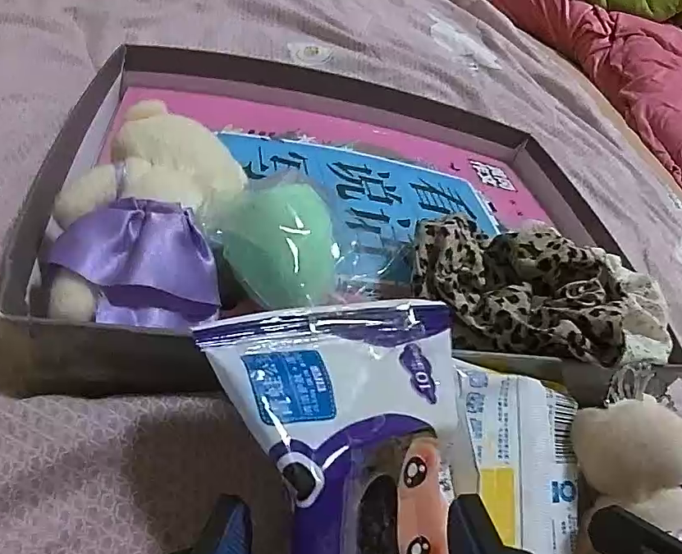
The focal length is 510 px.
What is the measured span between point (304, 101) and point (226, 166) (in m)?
0.15

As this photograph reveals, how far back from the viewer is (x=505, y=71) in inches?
21.58

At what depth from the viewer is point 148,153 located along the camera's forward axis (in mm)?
175

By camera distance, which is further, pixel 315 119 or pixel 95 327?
pixel 315 119

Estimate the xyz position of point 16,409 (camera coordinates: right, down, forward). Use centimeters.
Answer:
(-9.5, 3.4, 12.1)

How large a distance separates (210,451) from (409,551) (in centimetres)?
6.5

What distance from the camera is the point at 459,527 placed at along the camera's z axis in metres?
0.10

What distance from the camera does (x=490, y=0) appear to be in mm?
959

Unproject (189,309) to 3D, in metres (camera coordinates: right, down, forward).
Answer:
(-0.048, 0.009, 0.155)

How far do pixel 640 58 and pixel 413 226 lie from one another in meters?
0.87

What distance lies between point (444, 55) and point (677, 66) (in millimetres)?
632

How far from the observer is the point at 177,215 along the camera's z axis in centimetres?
16.1

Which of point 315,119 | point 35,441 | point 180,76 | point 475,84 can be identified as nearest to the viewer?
point 35,441

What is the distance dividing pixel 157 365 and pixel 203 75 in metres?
0.23

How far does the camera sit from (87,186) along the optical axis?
15.7 cm

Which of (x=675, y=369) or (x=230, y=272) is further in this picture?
(x=675, y=369)

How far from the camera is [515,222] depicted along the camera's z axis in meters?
0.32

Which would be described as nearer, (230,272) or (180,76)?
(230,272)

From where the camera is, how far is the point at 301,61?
0.38 m

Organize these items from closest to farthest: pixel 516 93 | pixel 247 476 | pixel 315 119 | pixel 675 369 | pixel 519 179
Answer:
1. pixel 247 476
2. pixel 675 369
3. pixel 315 119
4. pixel 519 179
5. pixel 516 93

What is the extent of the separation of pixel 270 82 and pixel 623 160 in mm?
445

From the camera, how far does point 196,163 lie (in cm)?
18.4

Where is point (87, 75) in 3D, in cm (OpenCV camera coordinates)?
(-16.1, -13.8, 28.1)
